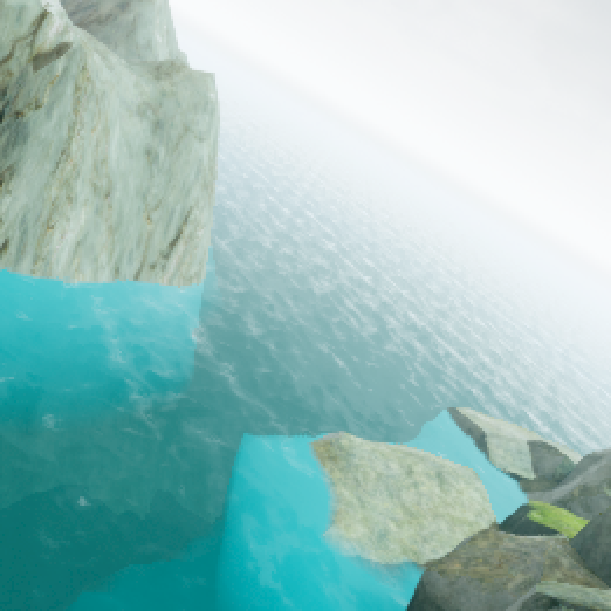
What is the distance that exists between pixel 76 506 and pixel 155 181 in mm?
11175

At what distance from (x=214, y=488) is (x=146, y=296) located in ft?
57.8

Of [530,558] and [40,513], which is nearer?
[530,558]

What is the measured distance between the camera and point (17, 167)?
770 inches

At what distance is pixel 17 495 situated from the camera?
70.4 ft

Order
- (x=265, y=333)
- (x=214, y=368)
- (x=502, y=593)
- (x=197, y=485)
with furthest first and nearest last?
(x=265, y=333) > (x=214, y=368) > (x=197, y=485) > (x=502, y=593)

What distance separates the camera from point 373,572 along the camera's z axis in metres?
17.7

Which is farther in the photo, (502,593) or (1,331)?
(1,331)

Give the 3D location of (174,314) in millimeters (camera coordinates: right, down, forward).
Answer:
(-5018, 387, 27749)

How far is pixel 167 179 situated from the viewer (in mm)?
25372

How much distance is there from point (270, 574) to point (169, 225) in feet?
43.2

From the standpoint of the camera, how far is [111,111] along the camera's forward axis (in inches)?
868

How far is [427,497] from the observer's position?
21951 millimetres

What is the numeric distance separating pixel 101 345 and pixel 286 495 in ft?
28.3

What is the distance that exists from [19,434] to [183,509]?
1152 centimetres

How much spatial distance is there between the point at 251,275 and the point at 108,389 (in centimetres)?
3812

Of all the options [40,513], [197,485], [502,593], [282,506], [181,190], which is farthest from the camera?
[197,485]

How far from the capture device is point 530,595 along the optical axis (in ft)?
41.8

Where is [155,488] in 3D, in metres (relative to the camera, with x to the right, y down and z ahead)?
(-6.11, 7.43, 29.31)

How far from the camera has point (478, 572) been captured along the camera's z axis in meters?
16.9

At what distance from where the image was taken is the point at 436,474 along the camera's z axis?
2312cm

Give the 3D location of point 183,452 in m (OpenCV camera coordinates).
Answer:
(-5.36, 6.43, 31.74)
